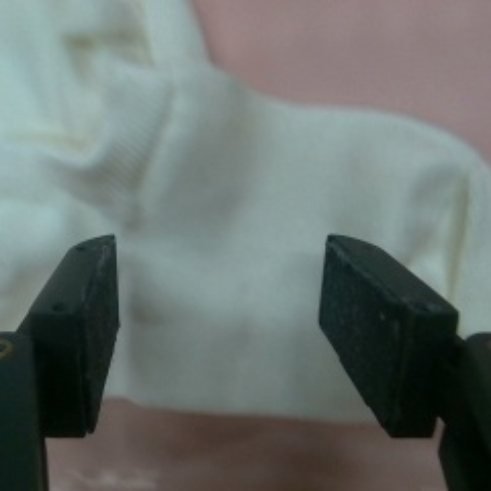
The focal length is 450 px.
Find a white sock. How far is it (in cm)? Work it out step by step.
Position in the image: (115, 140)
Endpoints: (209, 64), (209, 410)
Apparent size = 410 - 64 = 346 px
True size ≈ 8.4 cm
Distance from the camera = focal length × true size / apparent size = 450 × 8.4 / 346 = 10.9 cm
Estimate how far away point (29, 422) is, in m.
0.05
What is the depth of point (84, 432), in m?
0.07
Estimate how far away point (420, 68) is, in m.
0.12
